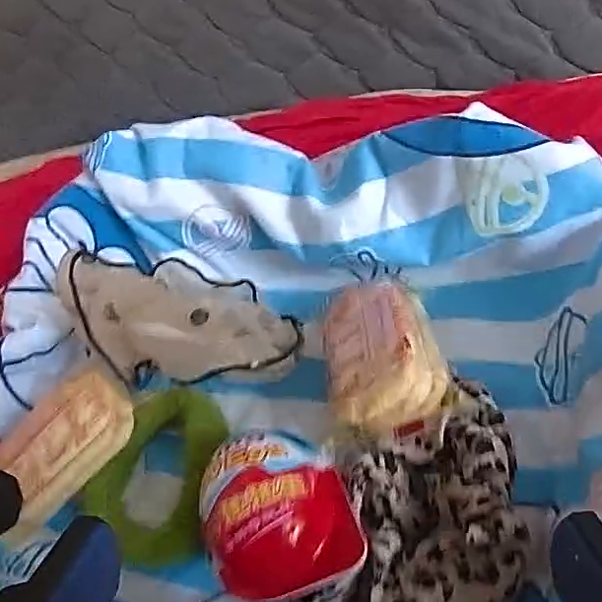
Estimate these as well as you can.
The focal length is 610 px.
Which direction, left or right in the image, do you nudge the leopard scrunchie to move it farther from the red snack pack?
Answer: right
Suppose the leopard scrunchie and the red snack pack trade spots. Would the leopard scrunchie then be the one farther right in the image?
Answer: no
